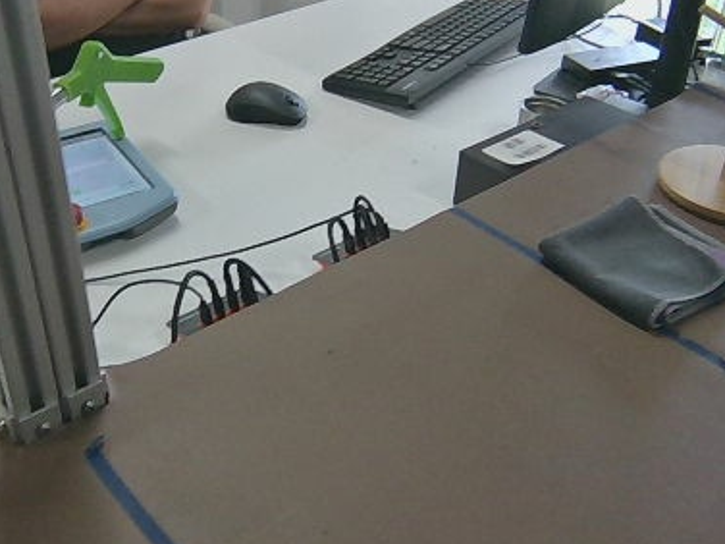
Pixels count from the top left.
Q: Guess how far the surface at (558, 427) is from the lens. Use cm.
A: The camera is 61 cm from the surface at (558, 427).
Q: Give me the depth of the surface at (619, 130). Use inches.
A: The depth is 38 in.
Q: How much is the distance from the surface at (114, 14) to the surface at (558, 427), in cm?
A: Estimated: 119 cm.
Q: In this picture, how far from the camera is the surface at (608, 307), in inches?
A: Around 28 in.
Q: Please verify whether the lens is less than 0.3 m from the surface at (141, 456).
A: no
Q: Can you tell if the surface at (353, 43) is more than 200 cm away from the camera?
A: no
